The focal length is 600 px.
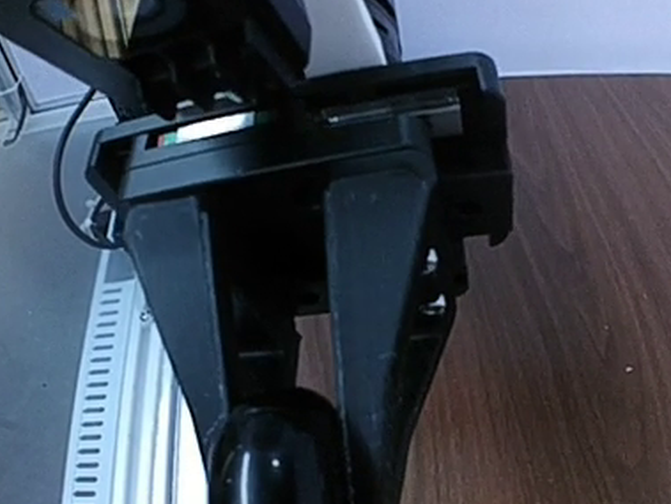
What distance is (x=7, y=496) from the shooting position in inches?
14.76

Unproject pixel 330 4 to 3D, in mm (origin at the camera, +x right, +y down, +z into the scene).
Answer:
(-1, -50, 115)

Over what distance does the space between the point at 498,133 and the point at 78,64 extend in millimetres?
87

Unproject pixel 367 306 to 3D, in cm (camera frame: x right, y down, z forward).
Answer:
(0.6, 1.0, 10.8)

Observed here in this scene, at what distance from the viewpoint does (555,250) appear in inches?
18.81

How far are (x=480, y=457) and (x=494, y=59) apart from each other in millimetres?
483

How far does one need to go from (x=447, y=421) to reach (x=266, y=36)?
354mm

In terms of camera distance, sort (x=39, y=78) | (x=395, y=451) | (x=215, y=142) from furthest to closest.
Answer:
1. (x=39, y=78)
2. (x=215, y=142)
3. (x=395, y=451)

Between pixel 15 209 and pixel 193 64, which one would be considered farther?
pixel 15 209

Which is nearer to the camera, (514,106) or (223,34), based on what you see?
(223,34)

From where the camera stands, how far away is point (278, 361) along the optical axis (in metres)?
0.145

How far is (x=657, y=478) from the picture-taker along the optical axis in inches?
13.73

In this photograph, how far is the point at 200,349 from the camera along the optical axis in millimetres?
113

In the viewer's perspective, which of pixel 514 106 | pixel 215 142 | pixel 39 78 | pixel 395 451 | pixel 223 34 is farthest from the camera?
pixel 39 78

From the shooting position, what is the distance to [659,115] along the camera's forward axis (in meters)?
0.581

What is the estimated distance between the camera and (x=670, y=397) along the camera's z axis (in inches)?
15.13

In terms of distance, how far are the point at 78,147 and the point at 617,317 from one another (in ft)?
1.840

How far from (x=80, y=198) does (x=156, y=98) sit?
52.4 cm

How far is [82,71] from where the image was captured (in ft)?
0.270

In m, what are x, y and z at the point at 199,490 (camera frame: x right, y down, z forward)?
(-0.092, 0.159, 0.374)

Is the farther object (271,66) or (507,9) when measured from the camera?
(507,9)

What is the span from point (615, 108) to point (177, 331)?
605 millimetres

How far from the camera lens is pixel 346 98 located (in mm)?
130
